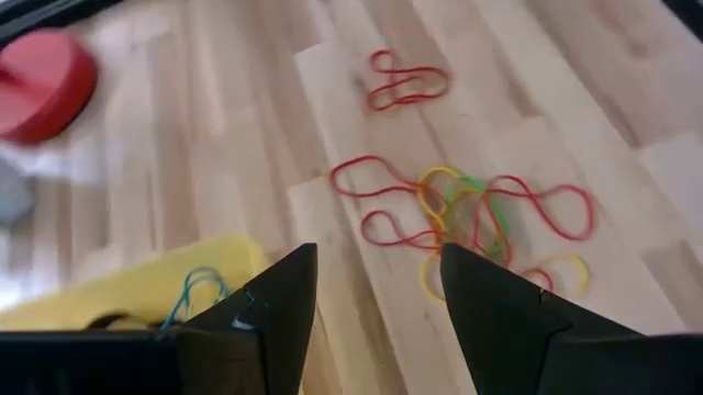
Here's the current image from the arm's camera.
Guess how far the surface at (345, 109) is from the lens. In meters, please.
about 0.333 meters
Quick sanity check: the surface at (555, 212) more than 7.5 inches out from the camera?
yes
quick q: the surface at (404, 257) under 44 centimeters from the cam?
yes
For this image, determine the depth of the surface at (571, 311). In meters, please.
about 0.065 meters
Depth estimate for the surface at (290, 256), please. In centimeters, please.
about 9.5 centimeters
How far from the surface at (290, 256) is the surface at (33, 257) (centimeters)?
about 39.6 centimeters
